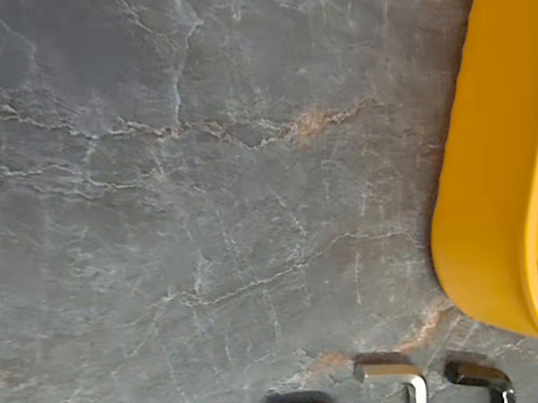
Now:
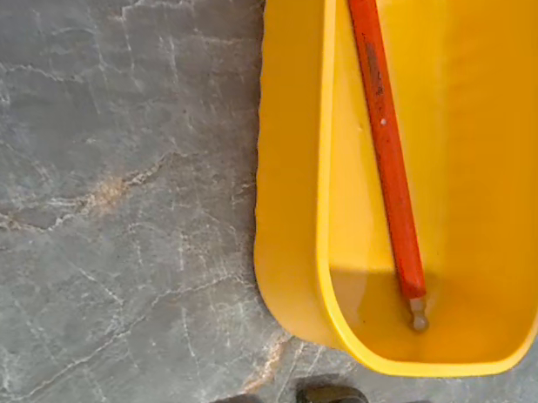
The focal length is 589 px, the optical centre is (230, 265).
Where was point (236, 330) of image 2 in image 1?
[401, 287]
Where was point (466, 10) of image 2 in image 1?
out of view
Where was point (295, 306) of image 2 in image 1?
[471, 276]
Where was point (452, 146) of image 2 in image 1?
out of view
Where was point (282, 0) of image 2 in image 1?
out of view
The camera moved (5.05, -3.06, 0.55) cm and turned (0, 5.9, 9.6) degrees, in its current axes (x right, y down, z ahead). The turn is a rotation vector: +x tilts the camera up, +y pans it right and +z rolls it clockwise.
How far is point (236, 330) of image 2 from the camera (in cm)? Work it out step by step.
Match in image 1: (401, 287)
Lens distortion: small
With the camera's turn undone = (401, 287) rotated by (0, -5.9, -9.6) degrees = (338, 263)
Parallax in x = 338 - 236 = 102 px
Pixels from centre = 338 - 230 = 108 px
Depth = (focal length * move right - pixels from centre * move ahead) / parallax = (589 * 5.05 - 108 * 0.55) / 102 = (2974.45 - 59.4) / 102 = 2915.05 / 102 = 28.6 cm
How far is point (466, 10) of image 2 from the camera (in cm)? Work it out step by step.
Match in image 1: out of view, so can't triangulate
Depth ≈ 35.0 cm
